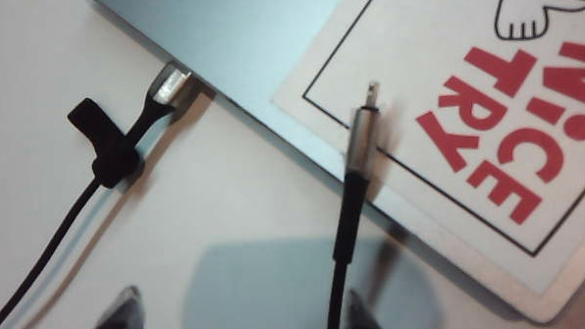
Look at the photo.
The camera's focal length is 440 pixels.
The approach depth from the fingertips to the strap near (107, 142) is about 3.8 in.
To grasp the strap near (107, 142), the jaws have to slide left.
